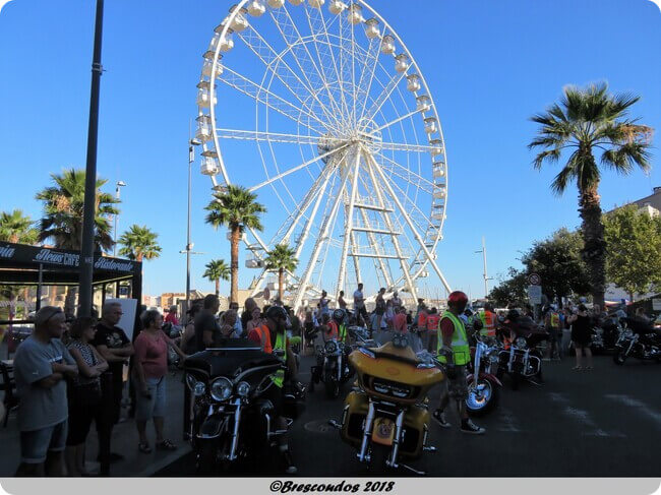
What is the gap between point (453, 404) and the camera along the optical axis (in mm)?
8344

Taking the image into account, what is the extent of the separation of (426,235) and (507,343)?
1044 inches

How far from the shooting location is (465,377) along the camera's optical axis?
632cm

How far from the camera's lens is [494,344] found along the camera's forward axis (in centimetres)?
944

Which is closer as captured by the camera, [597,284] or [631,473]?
[631,473]

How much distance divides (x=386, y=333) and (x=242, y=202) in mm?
23521

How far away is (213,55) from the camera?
2494 centimetres

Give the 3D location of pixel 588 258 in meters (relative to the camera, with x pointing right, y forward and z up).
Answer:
(8.58, 17.38, -0.37)

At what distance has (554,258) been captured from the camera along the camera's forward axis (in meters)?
32.0

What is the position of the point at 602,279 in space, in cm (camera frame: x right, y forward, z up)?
(901, 1728, -104)

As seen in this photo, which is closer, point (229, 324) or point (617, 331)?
point (229, 324)

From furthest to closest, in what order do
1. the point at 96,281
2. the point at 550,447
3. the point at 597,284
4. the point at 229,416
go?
the point at 597,284, the point at 96,281, the point at 550,447, the point at 229,416

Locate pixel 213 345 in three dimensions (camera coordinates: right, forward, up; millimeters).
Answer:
(-1133, 5035, -942)

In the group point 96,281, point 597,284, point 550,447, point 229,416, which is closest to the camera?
point 229,416

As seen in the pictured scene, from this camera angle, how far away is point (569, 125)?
1780 cm

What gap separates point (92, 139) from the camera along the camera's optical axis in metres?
7.32

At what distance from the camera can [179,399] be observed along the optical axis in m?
8.59

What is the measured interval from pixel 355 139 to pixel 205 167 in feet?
31.1

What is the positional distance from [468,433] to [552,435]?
3.13 ft

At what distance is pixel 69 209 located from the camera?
2147 cm

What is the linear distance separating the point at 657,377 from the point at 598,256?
7.60 metres

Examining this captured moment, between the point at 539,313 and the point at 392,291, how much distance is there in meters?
20.4

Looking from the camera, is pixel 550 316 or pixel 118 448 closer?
pixel 118 448
